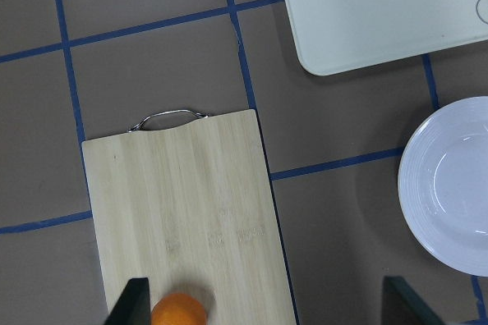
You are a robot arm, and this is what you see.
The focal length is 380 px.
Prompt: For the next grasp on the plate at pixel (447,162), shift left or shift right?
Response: right

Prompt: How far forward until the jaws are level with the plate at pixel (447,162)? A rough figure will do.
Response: 34 cm

